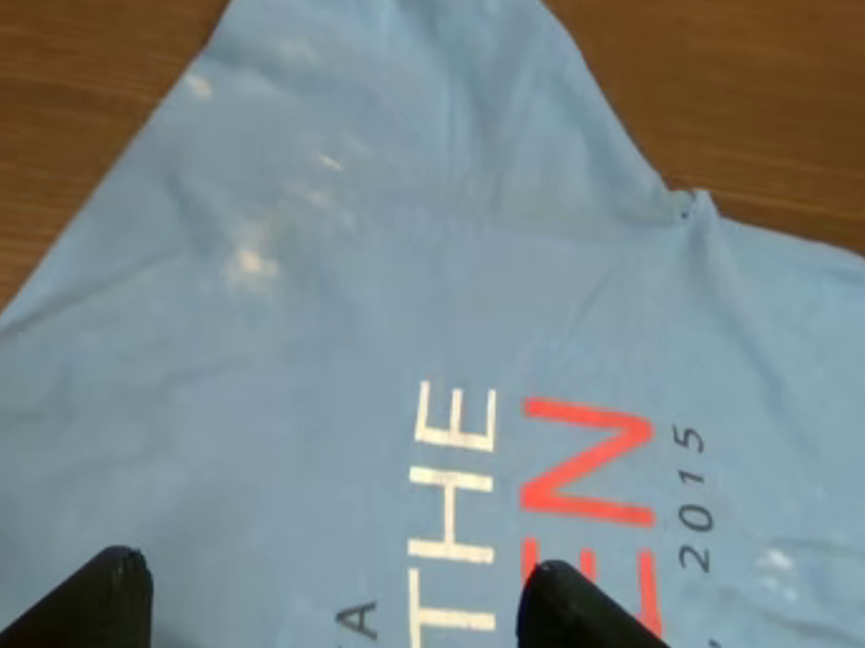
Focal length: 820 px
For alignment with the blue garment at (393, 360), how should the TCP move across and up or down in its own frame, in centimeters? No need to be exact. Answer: 2 to the right, then 8 down
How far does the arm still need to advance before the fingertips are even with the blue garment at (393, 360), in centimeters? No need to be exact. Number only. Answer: 20
